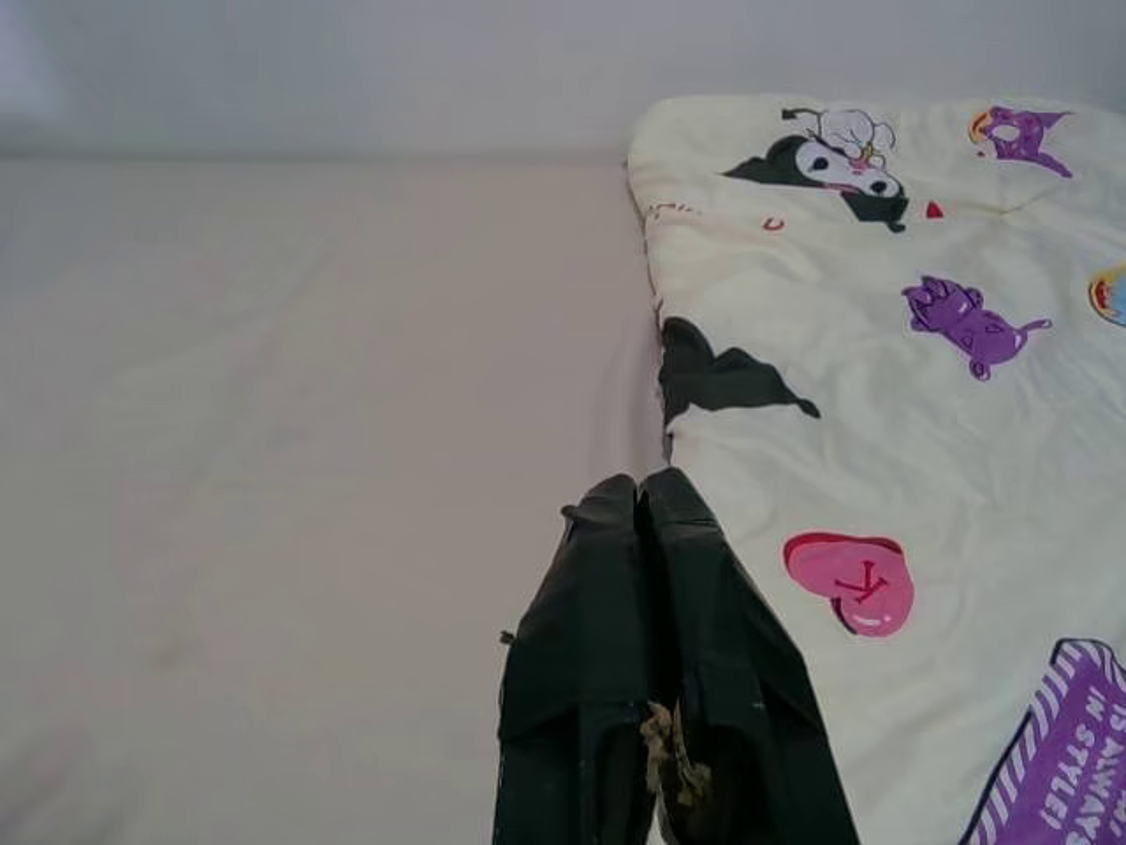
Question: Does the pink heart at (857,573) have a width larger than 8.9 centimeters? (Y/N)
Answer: N

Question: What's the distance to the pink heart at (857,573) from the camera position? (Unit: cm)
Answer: The depth is 39.2 centimeters.

